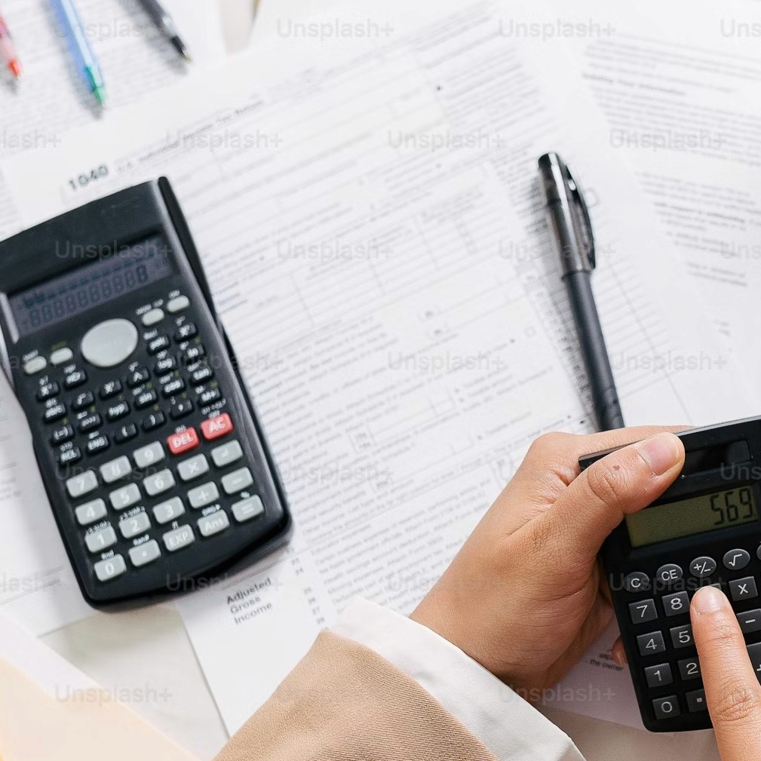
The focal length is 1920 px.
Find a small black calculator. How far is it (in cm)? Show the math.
Location: (128, 398)
Endpoints: (65, 212), (194, 584)
Size in the image = sqrt((194 - 65)**2 + (584 - 212)**2) = 394 px
Actual size ~ 14.2 cm
Distance from the camera = focal length * actual size / size in the image = 1920 * 14.2 / 394 = 69.2 cm
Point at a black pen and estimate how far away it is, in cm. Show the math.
Location: (580, 283)
Endpoints: (553, 154), (612, 429)
Size in the image = sqrt((612 - 553)**2 + (429 - 154)**2) = 281 px
Actual size ~ 10.2 cm
Distance from the camera = focal length * actual size / size in the image = 1920 * 10.2 / 281 = 69.7 cm
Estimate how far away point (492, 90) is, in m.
0.734
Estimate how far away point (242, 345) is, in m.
0.715
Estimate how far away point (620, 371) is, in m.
0.701
